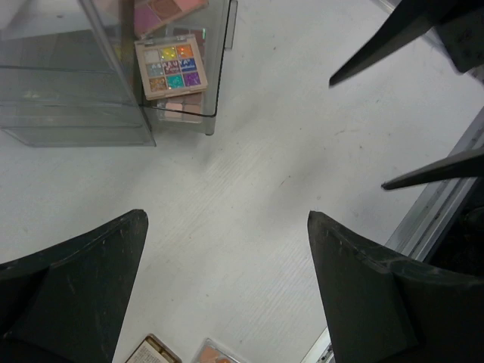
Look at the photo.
What's the actual width across the nine-pan glitter palette at pixel (x=170, y=63)?
A) 2.7 inches B) 1.4 inches C) 0.7 inches D) 5.5 inches
Answer:
A
depth of the nine-pan glitter palette at pixel (x=170, y=63)
A) 25.3 inches B) 13.3 inches
Answer:
B
